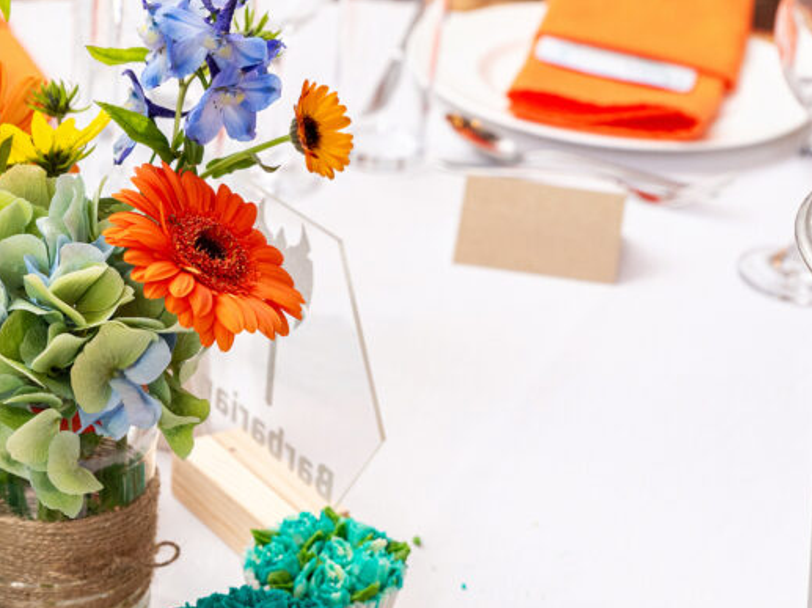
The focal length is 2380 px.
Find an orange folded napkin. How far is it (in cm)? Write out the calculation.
Pixel: (638, 32)
Edge pixels: (506, 93), (751, 16)
Size in the image = √((751 - 506)² + (93 - 16)²) = 257 px
Actual size ≈ 15.5 cm
Distance = focal length × actual size / size in the image = 2380 × 15.5 / 257 = 143.5 cm
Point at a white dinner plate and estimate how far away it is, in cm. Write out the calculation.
Pixel: (508, 46)
Edge pixels: (440, 58), (808, 120)
Size in the image = √((808 - 440)² + (120 - 58)²) = 373 px
Actual size ≈ 22.7 cm
Distance = focal length × actual size / size in the image = 2380 × 22.7 / 373 = 144.8 cm
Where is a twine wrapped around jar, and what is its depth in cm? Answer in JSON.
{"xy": [55, 561], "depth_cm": 94.2}
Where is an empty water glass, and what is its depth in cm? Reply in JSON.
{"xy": [393, 44], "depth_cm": 137.2}
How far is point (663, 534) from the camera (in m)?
1.097
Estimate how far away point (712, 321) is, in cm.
126.2
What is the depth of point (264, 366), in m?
1.080
